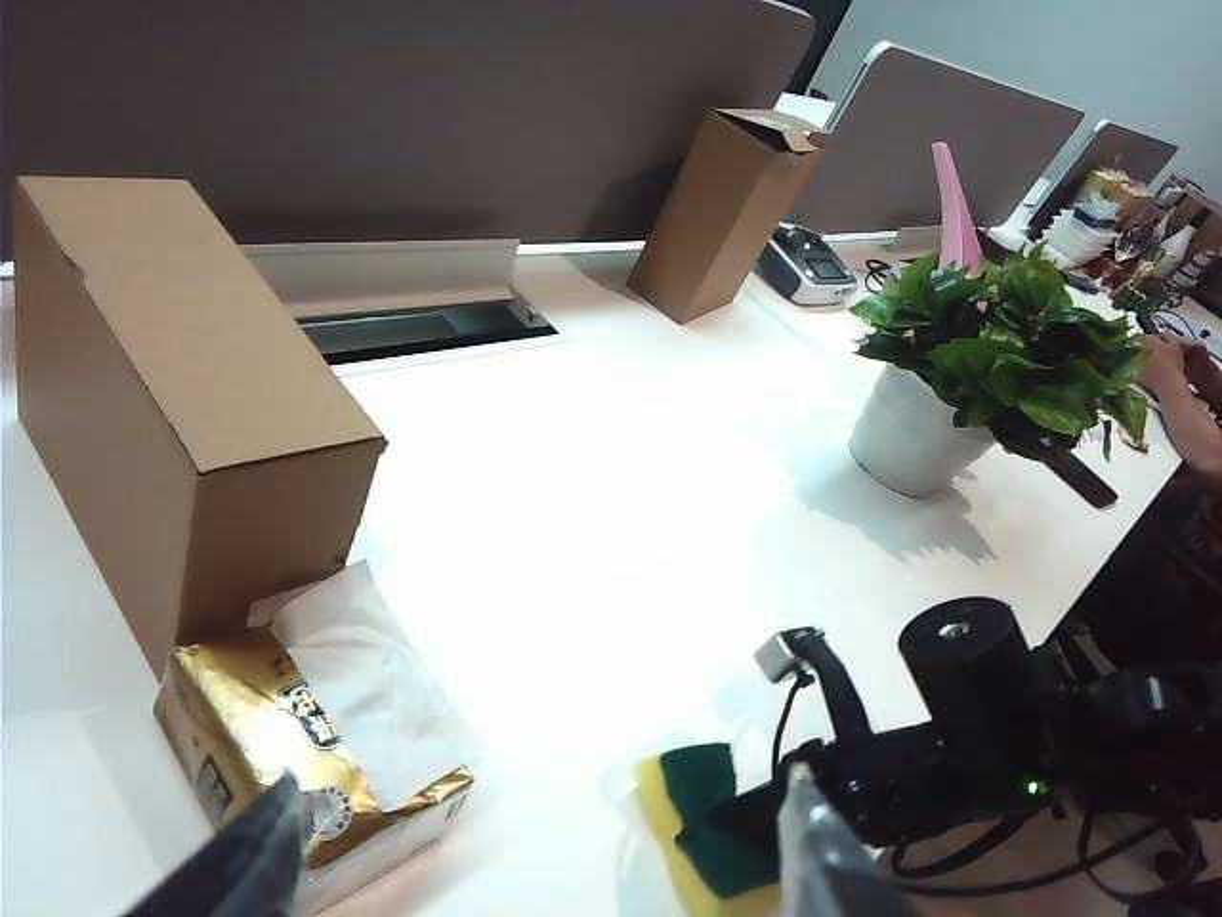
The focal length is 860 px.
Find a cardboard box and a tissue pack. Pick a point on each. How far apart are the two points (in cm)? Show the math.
Cardboard box: pixel (182, 404), depth ≈ 39.2 cm
Tissue pack: pixel (308, 755), depth ≈ 41.1 cm
Offset in the image plane ≈ 17.2 cm
Depth offset = 41.1 − 39.2 = 1.9 cm
Straight-line distance = √(offset in the image plane² + depth offset²) = √(17.2² + 1.9²) = 17.3 cm
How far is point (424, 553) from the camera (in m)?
0.627
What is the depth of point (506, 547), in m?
0.667
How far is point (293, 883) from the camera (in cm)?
9.3
